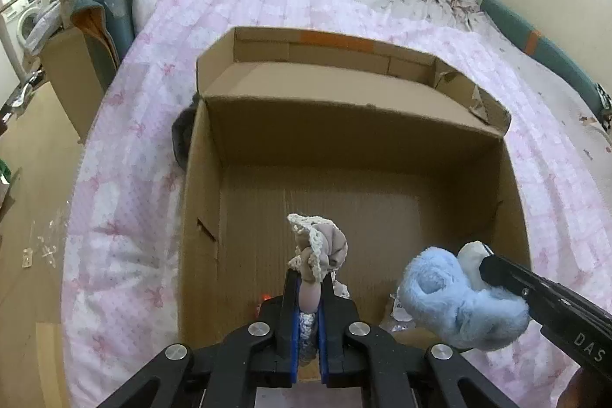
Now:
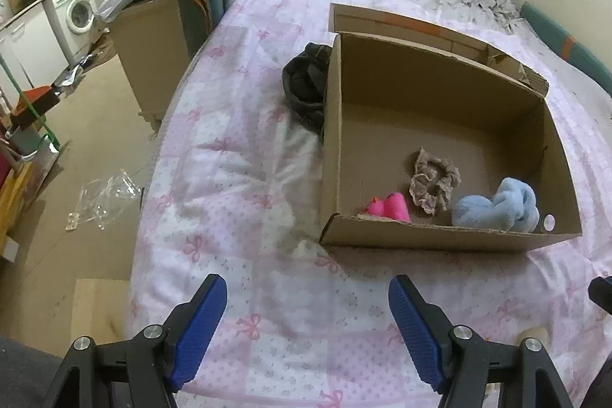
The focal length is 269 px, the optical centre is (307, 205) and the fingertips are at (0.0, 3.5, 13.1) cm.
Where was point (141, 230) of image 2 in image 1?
[62, 314]
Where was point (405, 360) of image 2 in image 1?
out of view
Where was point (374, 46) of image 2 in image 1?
[255, 107]
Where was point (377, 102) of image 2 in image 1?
[278, 162]
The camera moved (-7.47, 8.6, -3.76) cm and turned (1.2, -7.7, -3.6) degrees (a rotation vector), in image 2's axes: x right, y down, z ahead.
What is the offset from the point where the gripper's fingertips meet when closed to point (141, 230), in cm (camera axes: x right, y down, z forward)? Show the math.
Same point in image 1: (62, 314)
Lens distortion: too large to triangulate
Depth by eye ≈ 26.6 cm
Right of the camera ≈ -19.1 cm
Down from the camera ≈ 2.9 cm
From the fingertips = (right, down, depth) − fingertips = (-19.1, 2.9, 26.6) − (0.0, 3.5, 13.1) = (-19.1, -0.6, 13.5) cm
Would closing now pinch that exact spot? no
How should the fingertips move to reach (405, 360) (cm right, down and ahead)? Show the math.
Same point in image 1: out of view, so can't triangulate
Depth by eye ≈ 19.2 cm
Right of the camera ≈ 8.3 cm
Down from the camera ≈ 13.3 cm
From the fingertips = (right, down, depth) − fingertips = (8.3, 13.3, 19.2) − (0.0, 3.5, 13.1) = (8.3, 9.8, 6.1) cm
Would closing now pinch that exact spot? no
